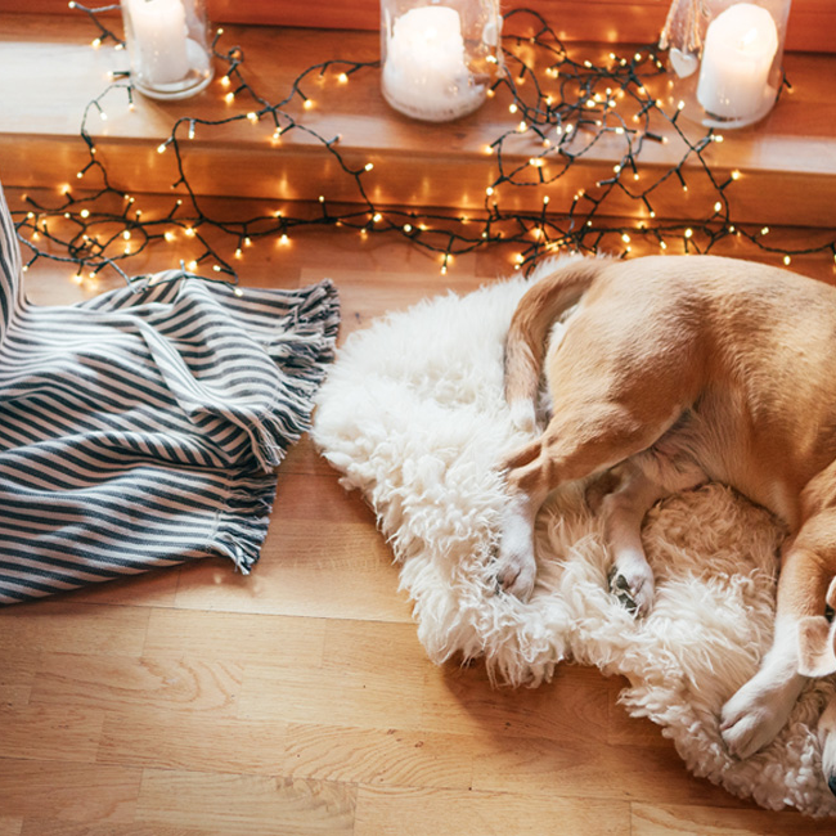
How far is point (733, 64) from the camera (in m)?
2.600
